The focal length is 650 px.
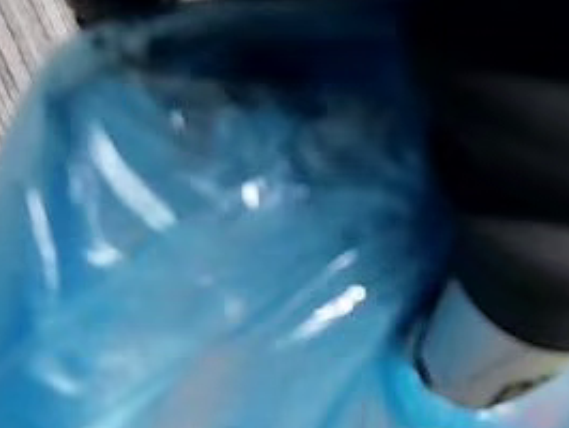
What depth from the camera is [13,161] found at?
98 mm

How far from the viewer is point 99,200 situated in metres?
0.09

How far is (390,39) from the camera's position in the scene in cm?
8.5

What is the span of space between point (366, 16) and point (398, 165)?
1.8 cm

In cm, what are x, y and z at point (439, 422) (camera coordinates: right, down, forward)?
(2.6, 3.4, 10.2)

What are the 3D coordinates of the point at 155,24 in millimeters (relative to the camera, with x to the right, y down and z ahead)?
(-15, -22, 87)

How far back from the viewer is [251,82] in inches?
3.46

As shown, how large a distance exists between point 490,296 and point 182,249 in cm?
4.4

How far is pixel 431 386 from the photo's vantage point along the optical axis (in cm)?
9.1

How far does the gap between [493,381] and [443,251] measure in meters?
0.02

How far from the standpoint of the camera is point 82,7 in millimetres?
90

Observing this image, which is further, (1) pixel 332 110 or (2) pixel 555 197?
(1) pixel 332 110

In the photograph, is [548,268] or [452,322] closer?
[548,268]

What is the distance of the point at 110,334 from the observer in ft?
0.30

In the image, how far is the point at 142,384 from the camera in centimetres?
9.1

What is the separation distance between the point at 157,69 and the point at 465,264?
46mm

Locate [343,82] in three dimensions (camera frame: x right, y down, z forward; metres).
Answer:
(0.008, -0.016, 0.087)

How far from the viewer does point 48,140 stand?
91 millimetres

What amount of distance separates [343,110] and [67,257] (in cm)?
4.2

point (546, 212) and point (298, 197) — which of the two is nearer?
point (546, 212)

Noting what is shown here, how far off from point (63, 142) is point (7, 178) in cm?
1.4
